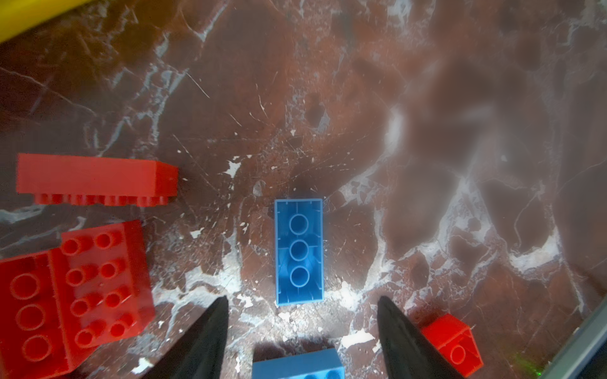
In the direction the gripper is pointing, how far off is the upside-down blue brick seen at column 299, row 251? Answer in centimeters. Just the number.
5
